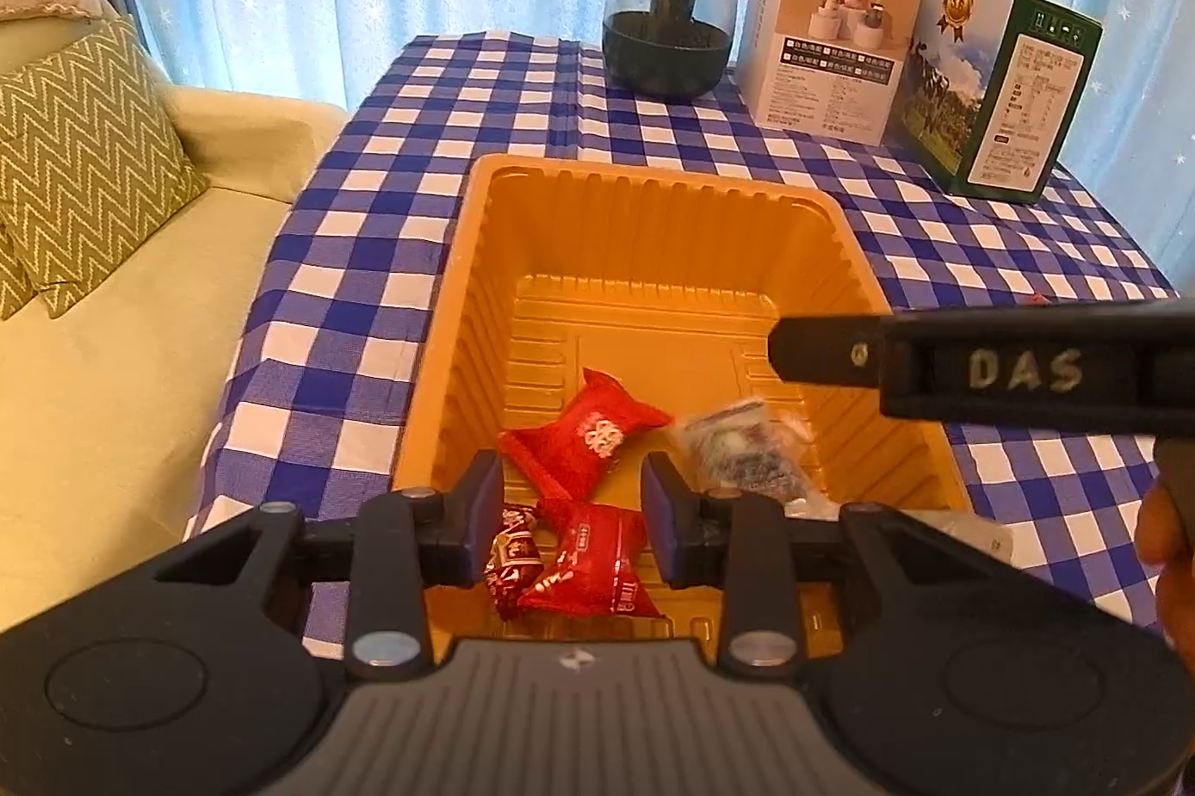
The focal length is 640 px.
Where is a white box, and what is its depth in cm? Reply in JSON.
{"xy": [819, 69], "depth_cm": 52.8}
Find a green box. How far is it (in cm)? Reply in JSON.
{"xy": [996, 69], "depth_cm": 42.9}
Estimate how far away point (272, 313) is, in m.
0.334
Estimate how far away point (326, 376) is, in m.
0.308
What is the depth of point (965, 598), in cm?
6.1
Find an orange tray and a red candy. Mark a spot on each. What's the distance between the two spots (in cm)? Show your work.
Orange tray: pixel (657, 279), depth ≈ 38.4 cm
Red candy: pixel (566, 457), depth ≈ 27.2 cm
Offset across the image ≈ 9.7 cm
Depth offset = 38.4 − 27.2 = 11.2 cm
Straight-line distance = √(offset across the image² + depth offset²) = √(9.7² + 11.2²) = 14.8 cm
